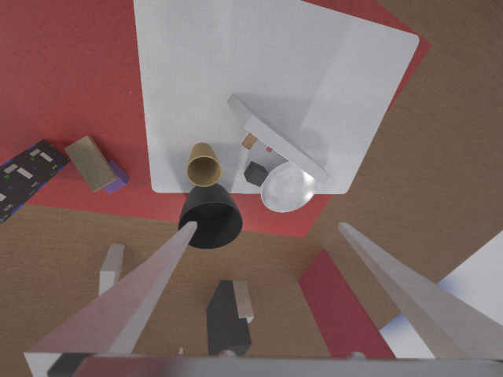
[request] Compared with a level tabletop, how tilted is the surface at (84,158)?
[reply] 27°
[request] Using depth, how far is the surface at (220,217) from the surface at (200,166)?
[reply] 7.0 in
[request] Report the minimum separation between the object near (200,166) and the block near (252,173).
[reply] 3.7 in
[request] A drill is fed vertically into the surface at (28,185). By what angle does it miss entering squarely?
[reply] 90°
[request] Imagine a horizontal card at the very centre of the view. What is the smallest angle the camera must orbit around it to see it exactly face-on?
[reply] 36°
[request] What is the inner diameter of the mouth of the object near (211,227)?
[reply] 6.0 in
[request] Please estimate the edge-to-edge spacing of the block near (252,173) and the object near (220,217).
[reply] 2.3 in
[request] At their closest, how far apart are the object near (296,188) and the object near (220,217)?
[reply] 3.1 in
